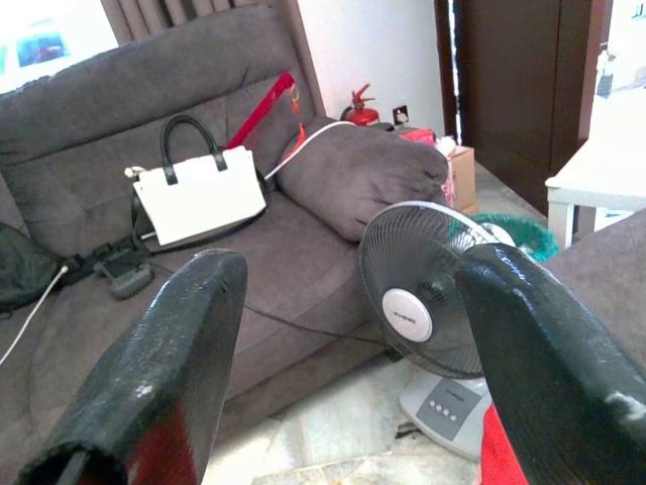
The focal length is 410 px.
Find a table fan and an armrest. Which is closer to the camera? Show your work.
Table fan: at (414, 243), depth: about 68.6 cm
Armrest: at (355, 171), depth: about 89.8 cm
Depths: 68.6 < 89.8
Answer: table fan
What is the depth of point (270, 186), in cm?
120.2
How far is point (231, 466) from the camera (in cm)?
96.3
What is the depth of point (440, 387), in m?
0.953
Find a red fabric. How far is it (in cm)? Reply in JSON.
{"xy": [495, 469], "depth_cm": 43.4}
